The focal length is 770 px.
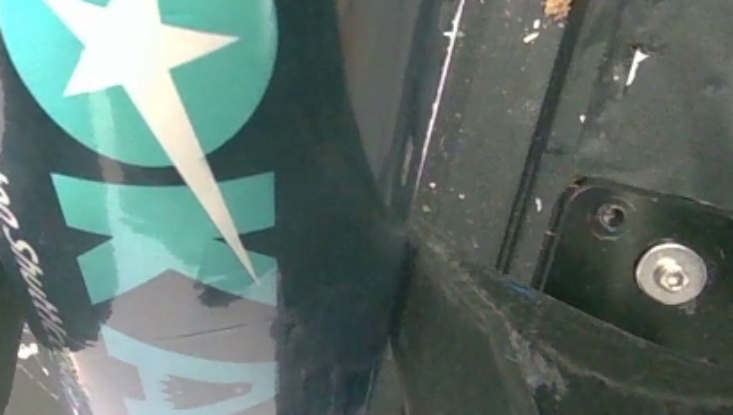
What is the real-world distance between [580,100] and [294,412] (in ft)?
0.60

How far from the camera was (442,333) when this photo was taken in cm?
11.8

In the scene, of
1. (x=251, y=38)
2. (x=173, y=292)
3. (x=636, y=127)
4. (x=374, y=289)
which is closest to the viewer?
(x=251, y=38)

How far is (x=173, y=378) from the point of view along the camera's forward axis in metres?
0.11

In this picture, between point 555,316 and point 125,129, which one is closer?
point 125,129

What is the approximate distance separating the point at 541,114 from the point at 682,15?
51mm

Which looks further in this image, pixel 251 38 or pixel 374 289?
pixel 374 289

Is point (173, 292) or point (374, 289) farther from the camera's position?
point (374, 289)

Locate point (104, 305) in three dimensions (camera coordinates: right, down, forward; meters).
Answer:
(-0.033, 0.013, 0.096)

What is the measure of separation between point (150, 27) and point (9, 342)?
84mm

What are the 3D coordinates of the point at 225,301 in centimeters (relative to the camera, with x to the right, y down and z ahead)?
(-1.8, 1.2, 9.7)

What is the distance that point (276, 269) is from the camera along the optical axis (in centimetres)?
9.6

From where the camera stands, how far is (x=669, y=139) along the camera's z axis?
0.27 m

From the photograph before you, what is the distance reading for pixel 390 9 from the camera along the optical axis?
7.7 centimetres

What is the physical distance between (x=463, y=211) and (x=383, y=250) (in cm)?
17.5

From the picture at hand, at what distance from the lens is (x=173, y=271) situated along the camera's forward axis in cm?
9.1

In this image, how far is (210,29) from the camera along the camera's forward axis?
0.222ft

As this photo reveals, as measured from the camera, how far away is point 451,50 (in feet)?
0.87

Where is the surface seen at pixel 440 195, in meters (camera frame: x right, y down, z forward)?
(0.025, -0.005, 0.282)

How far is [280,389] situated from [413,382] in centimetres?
2.8

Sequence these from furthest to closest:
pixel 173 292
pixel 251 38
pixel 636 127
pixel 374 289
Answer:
pixel 636 127 → pixel 374 289 → pixel 173 292 → pixel 251 38

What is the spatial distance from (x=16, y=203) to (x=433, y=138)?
199mm

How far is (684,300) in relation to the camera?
0.27 meters
